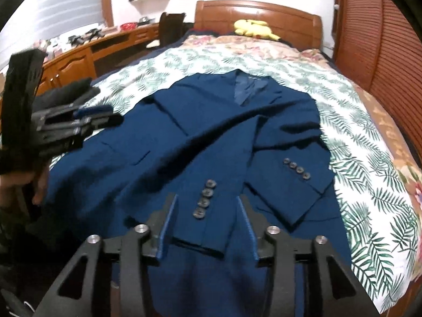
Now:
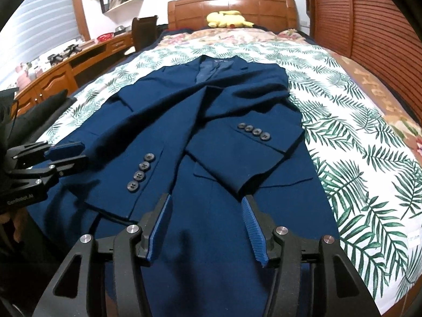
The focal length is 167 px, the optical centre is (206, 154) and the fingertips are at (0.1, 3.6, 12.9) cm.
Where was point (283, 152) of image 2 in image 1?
[320, 193]
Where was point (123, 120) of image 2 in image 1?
[186, 143]
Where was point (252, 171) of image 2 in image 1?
[301, 208]
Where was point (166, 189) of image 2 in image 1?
[232, 219]
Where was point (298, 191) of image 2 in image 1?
[328, 226]
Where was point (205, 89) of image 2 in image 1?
[257, 119]
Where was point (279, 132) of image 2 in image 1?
[317, 173]
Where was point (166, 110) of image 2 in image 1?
[221, 134]
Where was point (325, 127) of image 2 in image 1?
[346, 167]
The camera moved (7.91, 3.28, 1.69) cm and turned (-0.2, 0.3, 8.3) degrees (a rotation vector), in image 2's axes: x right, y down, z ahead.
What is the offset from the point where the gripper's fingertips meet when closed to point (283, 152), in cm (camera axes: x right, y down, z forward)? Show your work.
Match in image 1: (320, 193)
Lens distortion: too large to triangulate
Estimated depth ≈ 17.7 cm
Right of the camera ≈ 8.9 cm
Down from the camera ≈ -0.1 cm
Offset = (right, down, depth) - fingertips = (8.9, -0.1, 17.7) - (0.1, 3.6, 12.9) = (8.8, -3.7, 4.8) cm
If I closed now, would that point be between the fingertips? no
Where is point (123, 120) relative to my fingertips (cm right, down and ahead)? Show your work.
Match in image 1: (186, 143)
Lens distortion: too large to triangulate
Estimated depth ≈ 20.9 cm
Right of the camera ≈ -11.5 cm
Down from the camera ≈ -4.6 cm
Offset = (right, down, depth) - fingertips = (-11.5, -4.6, 20.9) - (0.1, 3.6, 12.9) = (-11.6, -8.2, 8.0) cm
If I closed now, would that point be between the fingertips? no
